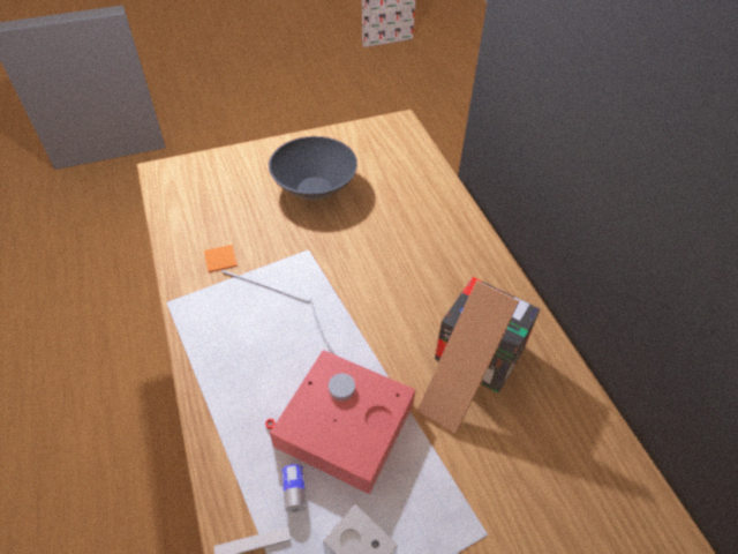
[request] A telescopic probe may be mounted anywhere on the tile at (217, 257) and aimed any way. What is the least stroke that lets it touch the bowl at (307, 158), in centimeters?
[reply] roughly 12.8 centimeters
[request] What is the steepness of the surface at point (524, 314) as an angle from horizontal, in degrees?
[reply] roughly 0 deg
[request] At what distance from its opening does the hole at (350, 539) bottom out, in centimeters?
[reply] roughly 0.6 centimeters
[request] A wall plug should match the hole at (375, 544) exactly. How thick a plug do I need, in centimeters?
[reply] roughly 0.9 centimeters
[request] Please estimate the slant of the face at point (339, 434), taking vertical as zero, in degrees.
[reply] roughly 90 deg
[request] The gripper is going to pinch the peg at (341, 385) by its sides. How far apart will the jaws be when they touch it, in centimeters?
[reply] roughly 3.5 centimeters
